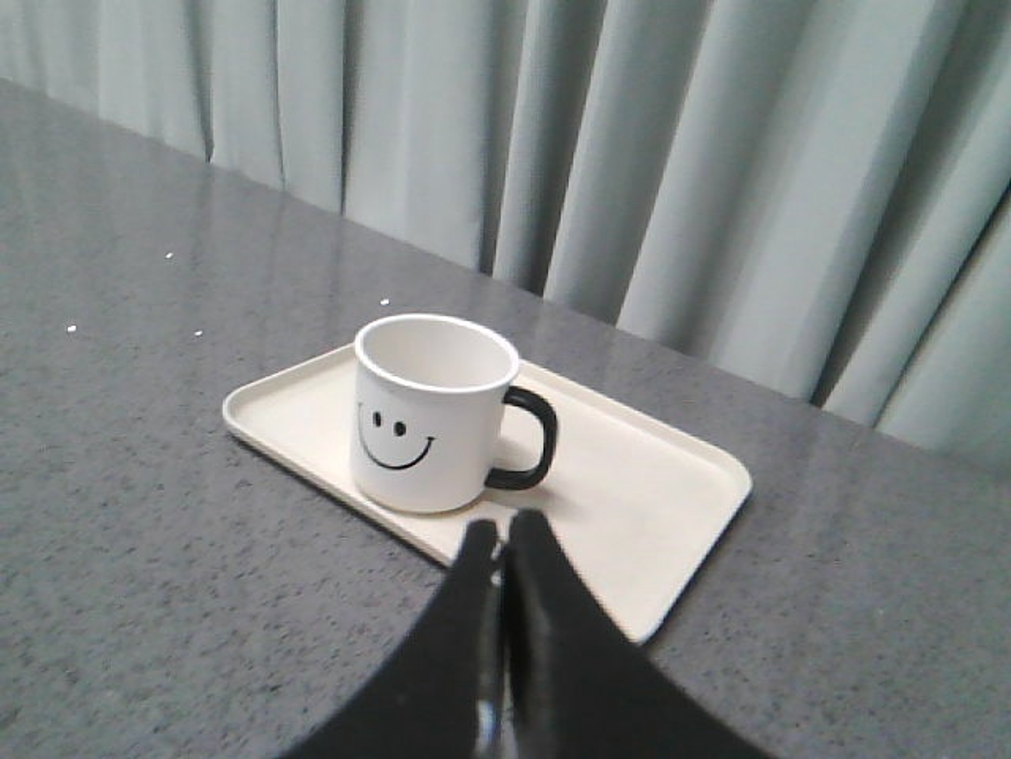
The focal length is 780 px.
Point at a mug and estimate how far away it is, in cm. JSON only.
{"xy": [427, 362], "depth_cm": 48.2}
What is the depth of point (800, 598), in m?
0.439
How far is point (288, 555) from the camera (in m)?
0.403
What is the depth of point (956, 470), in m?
0.601
